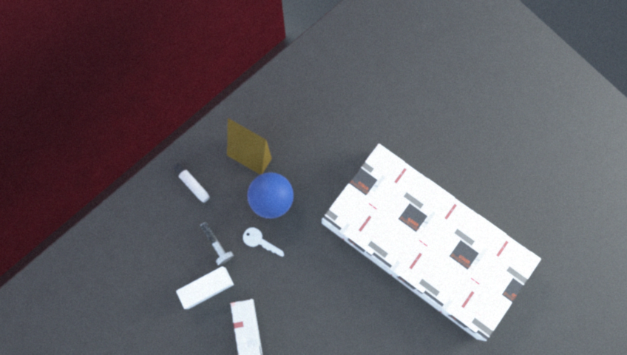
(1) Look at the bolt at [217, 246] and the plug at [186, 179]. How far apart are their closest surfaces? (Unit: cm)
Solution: 2
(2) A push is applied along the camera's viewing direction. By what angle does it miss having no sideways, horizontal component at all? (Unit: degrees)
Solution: 13
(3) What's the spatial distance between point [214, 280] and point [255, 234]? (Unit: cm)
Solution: 7
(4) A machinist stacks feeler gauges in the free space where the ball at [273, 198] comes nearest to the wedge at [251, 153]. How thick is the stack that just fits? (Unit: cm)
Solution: 1
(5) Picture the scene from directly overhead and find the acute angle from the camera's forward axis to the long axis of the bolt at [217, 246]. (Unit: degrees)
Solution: 33
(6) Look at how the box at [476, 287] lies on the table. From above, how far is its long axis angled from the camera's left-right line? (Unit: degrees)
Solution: 37
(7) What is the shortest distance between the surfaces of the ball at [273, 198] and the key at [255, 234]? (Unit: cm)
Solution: 2
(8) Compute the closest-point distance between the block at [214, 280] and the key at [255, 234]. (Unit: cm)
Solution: 3
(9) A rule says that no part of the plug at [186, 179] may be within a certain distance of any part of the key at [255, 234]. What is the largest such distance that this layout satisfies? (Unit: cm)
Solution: 6
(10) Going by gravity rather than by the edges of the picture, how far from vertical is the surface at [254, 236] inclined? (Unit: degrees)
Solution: 90
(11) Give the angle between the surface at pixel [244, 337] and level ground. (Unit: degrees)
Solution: 0
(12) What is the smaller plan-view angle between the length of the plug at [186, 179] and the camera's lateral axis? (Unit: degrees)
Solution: 47
